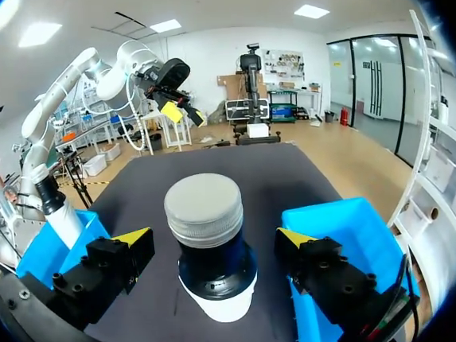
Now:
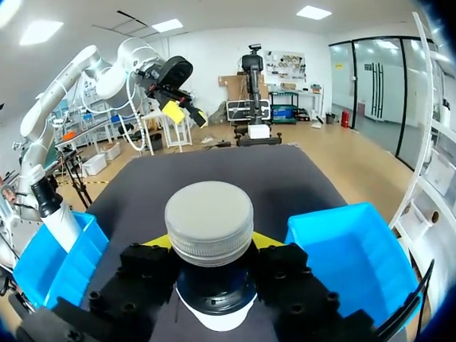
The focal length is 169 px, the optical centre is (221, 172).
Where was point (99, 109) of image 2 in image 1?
[99, 110]
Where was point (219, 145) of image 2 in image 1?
[218, 145]
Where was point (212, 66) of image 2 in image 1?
[211, 66]
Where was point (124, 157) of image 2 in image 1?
[124, 158]
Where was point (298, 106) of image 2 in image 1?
[297, 104]
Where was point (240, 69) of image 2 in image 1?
[239, 69]
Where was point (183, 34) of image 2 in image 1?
[181, 34]
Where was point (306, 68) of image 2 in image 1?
[305, 66]
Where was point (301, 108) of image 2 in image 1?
[300, 107]
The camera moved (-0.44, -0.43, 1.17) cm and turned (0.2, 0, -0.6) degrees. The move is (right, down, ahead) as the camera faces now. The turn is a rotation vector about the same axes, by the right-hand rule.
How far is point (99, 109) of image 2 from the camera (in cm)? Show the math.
In image 1: (99, 110)
Lens distortion: too large to triangulate
Depth by eye ≈ 355.1 cm
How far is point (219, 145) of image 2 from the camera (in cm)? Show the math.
In image 1: (218, 145)
Lens distortion: small
With the camera's turn undone = (218, 145) rotated by (-0.2, 0, 0.6) degrees = (218, 146)
Shift in x = 218 − 219 = -1 px, too small to triangulate
Depth by eye ≈ 271.4 cm
